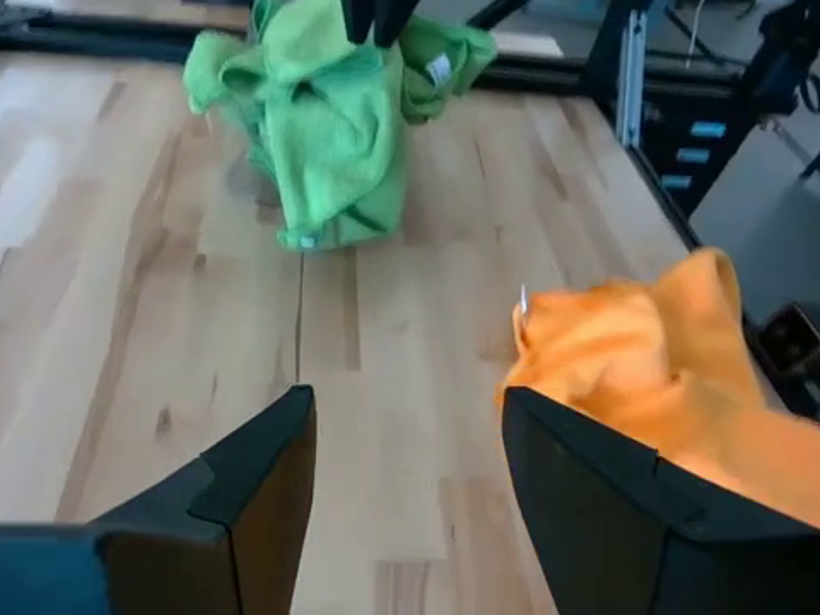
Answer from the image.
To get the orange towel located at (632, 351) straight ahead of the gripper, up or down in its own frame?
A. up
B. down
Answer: B.
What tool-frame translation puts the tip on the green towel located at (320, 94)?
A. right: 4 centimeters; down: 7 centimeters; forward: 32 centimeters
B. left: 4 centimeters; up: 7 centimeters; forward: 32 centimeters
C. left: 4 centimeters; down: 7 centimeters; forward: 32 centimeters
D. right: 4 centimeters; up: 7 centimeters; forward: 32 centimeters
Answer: B.
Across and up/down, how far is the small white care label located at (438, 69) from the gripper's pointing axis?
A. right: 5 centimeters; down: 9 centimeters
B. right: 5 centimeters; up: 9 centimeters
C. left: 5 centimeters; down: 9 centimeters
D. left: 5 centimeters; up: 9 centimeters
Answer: B.
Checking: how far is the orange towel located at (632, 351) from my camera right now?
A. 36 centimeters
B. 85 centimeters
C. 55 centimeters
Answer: A.
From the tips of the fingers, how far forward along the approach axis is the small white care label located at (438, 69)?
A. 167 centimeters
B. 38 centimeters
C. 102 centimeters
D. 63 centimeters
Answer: B.
